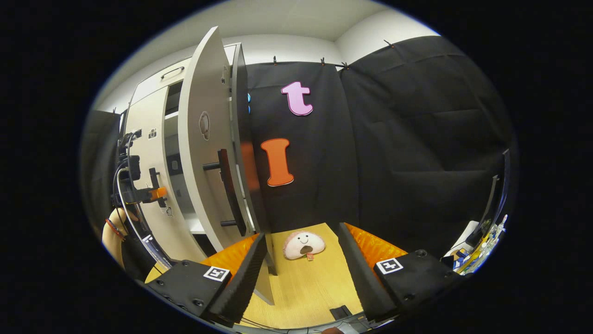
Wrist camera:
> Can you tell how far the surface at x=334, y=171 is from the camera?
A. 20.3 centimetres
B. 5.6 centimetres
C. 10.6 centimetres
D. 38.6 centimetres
D
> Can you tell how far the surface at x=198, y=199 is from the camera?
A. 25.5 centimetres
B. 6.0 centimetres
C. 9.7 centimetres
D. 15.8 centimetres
B
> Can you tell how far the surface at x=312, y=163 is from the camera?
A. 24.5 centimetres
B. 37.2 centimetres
B
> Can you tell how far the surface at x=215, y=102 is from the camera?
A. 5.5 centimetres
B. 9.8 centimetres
B
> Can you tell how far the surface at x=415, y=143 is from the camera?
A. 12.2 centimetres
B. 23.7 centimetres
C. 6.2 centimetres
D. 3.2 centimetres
B
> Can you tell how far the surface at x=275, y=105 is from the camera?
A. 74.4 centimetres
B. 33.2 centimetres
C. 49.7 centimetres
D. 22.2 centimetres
B
